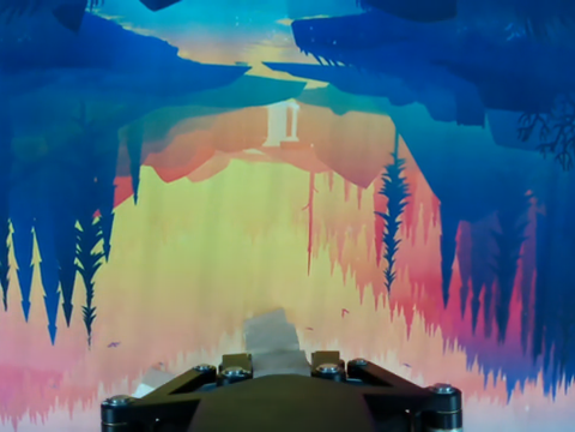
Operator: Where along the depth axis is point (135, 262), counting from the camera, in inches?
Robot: 14.7 in.
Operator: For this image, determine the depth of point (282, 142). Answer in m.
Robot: 0.372 m.
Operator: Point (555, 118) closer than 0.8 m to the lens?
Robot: Yes.
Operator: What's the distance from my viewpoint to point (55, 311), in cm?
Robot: 37.1 cm.
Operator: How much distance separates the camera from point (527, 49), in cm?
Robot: 37.8 cm.
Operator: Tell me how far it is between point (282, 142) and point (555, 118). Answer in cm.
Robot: 19.4 cm.
